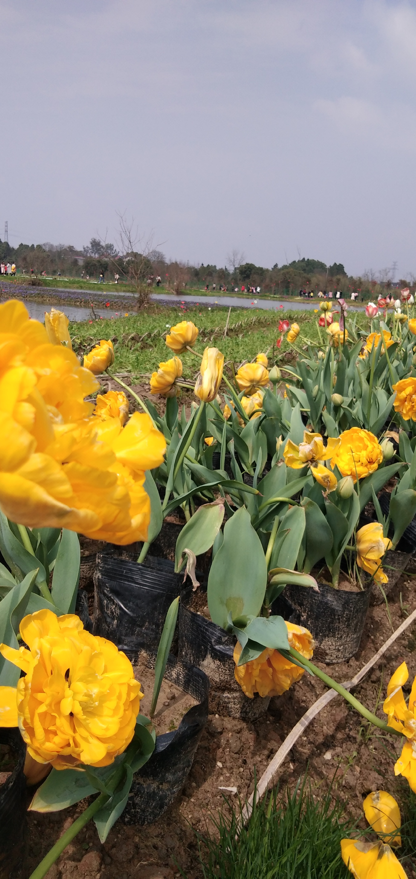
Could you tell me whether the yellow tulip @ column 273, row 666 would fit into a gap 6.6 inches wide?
yep

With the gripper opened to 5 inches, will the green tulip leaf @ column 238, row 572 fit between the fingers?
yep

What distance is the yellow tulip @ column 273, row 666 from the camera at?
about 26.6 inches

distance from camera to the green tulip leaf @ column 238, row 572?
about 28.4 inches

